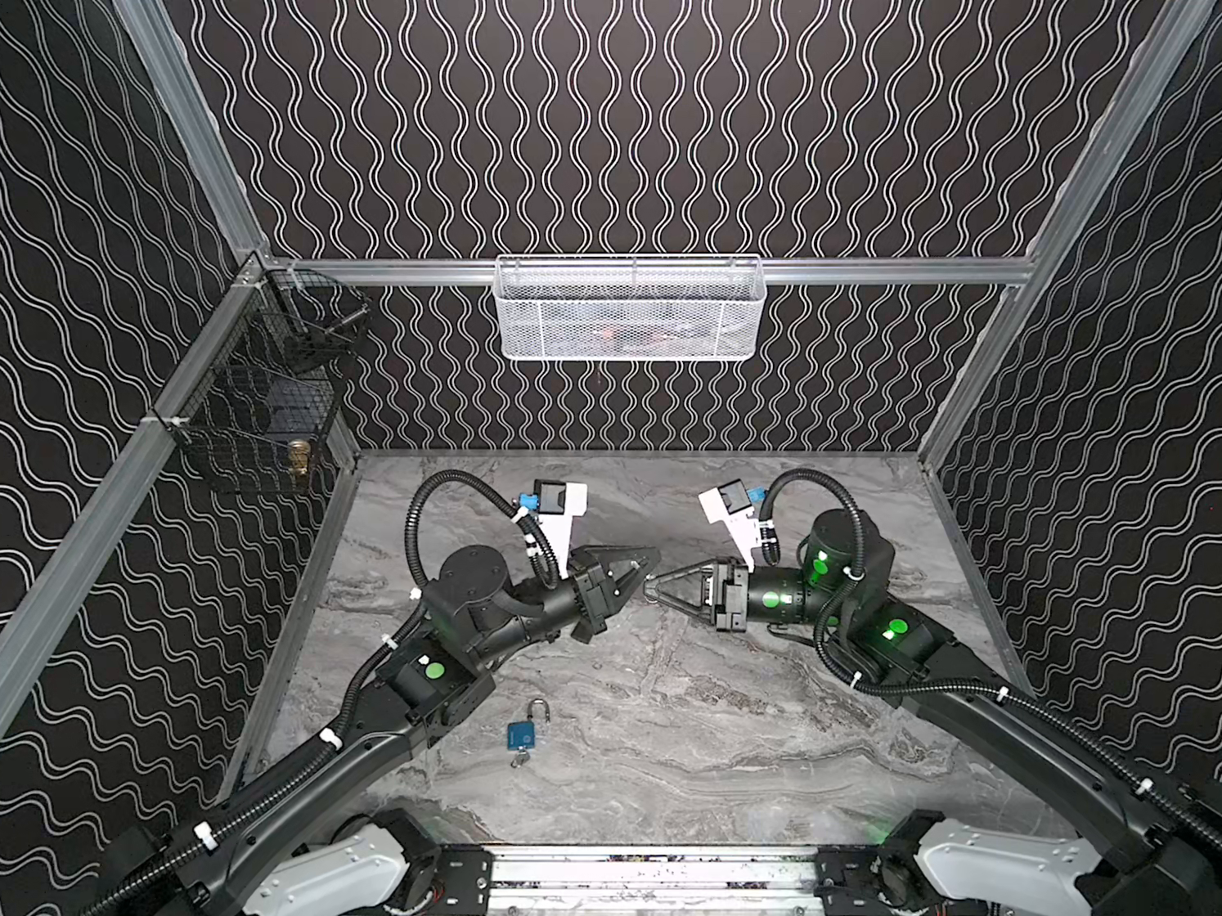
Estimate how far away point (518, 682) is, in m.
0.928
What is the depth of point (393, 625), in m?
0.984
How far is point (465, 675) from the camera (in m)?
0.536
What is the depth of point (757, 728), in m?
0.884
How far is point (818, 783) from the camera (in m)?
0.837
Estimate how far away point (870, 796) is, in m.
0.827
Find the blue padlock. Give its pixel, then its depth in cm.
(520, 734), 86.3 cm
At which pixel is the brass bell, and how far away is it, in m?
(298, 448), 0.823 m
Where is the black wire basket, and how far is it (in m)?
(251, 417), 0.942 m
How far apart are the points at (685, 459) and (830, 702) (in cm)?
54.6
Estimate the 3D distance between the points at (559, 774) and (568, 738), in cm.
4.9
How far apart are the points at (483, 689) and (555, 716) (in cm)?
38.4
